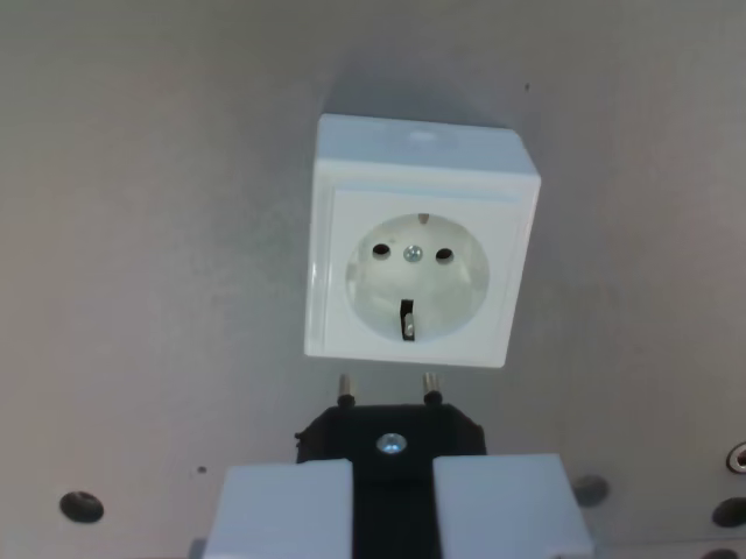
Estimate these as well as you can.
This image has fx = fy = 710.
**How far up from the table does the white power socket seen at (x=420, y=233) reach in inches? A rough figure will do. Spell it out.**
two inches

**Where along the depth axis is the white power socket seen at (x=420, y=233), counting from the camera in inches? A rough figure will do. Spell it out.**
eight inches

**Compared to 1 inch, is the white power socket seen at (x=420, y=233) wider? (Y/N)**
Y

